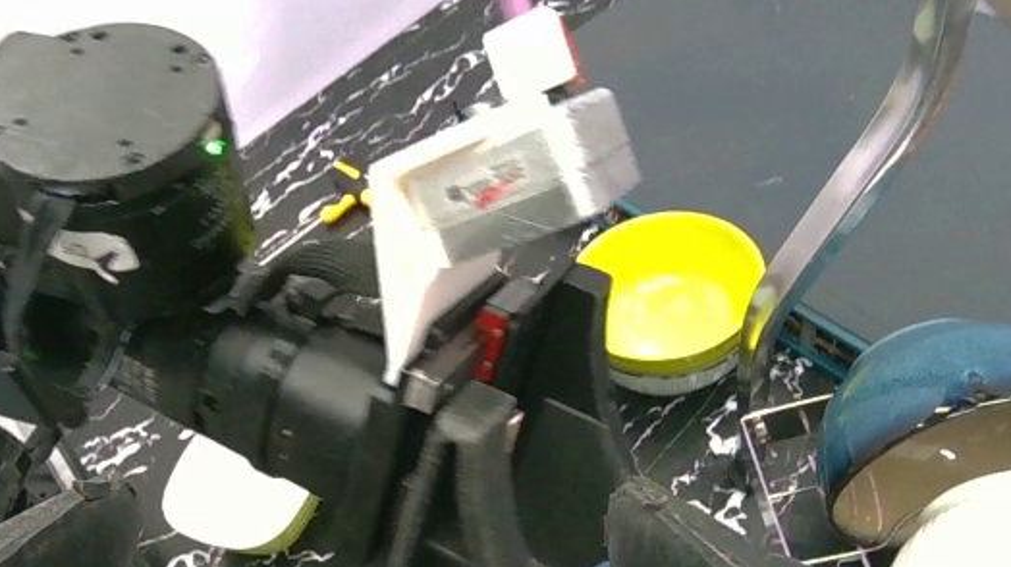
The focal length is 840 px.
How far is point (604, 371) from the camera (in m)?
0.257
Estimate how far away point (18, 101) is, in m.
0.191
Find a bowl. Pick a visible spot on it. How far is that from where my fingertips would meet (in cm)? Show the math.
Where the fingertips would meet: pixel (366, 493), depth ≈ 14.9 cm
Bowl: pixel (969, 400), depth ≈ 31.0 cm
Forward = object depth - fingertip depth = 31.0 - 14.9 = 16.1 cm
Right of the fingertips ≈ 21.7 cm
Down from the fingertips ≈ -1.6 cm
Total distance = √(forward² + right² + down²) = √(16.1² + 21.7² + (-1.6)²) = 27.1 cm
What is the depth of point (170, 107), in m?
0.191
